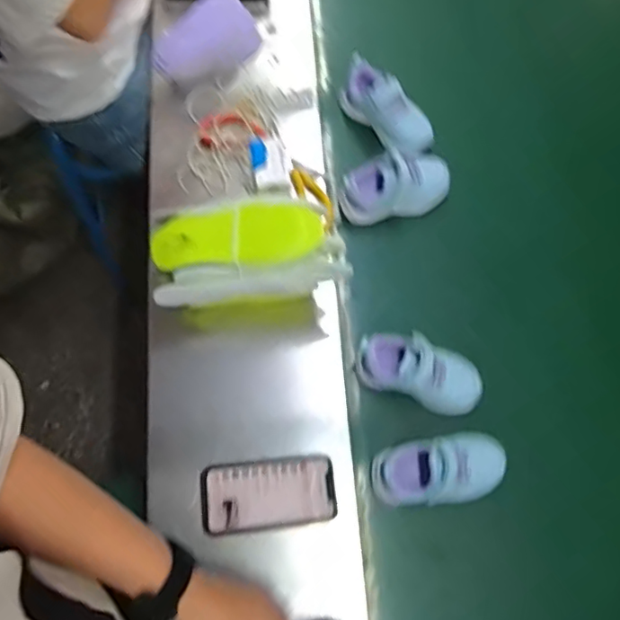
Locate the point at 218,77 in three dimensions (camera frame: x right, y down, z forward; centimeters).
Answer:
(-13.6, -34.7, 86.2)

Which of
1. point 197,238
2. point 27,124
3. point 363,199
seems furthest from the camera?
point 27,124

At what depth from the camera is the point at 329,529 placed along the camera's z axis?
1.073m

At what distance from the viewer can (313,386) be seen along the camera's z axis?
4.891ft

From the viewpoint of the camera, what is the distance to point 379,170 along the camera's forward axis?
773mm

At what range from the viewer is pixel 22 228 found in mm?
1378

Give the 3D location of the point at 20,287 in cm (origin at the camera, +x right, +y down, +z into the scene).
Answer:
(-72.4, -5.5, 143.8)

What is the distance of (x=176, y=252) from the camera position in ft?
2.026

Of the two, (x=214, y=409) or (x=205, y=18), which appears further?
(x=214, y=409)

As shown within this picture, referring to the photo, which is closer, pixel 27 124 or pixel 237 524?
pixel 237 524

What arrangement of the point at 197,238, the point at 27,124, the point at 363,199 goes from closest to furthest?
1. the point at 197,238
2. the point at 363,199
3. the point at 27,124

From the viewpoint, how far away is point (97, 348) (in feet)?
4.707

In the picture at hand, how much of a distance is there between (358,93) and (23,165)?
0.910m

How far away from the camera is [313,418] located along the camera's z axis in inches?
57.22

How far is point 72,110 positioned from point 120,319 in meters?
0.659

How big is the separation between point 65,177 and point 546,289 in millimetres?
1110

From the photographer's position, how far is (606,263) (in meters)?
0.723

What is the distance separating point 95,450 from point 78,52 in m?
0.920

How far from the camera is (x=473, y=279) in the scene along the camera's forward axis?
82.1 centimetres

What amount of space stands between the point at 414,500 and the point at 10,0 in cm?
67.9

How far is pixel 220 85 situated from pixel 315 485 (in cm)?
58.4

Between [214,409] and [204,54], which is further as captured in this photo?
[214,409]

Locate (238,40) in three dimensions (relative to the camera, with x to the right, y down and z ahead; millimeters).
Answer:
(-103, -389, 833)
